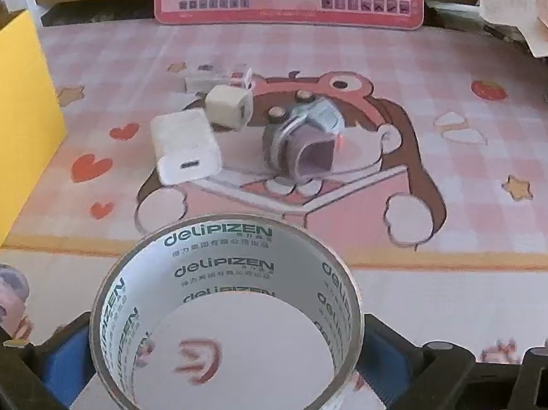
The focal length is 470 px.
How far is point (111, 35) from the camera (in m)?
0.543
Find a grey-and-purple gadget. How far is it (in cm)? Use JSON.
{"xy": [305, 146], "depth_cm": 30.2}
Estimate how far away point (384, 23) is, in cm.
49.3
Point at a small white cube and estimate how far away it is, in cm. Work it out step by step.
Location: (230, 108)
Endpoints: (204, 104), (253, 110)
Apparent span = sqrt((253 - 204)^2 + (110 - 104)^2) = 49 px
Real span: about 3.9 cm
Depth = focal length * real span / apparent span = 470 * 3.9 / 49 = 37.4 cm
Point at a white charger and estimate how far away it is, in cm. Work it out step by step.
Location: (186, 150)
Endpoints: (154, 153), (216, 139)
Apparent span = sqrt((216 - 154)^2 + (153 - 139)^2) = 64 px
Real span: about 4.4 cm
Depth = focal length * real span / apparent span = 470 * 4.4 / 64 = 32.3 cm
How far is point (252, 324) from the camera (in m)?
0.250
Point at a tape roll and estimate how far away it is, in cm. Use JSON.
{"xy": [226, 332], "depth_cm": 24.8}
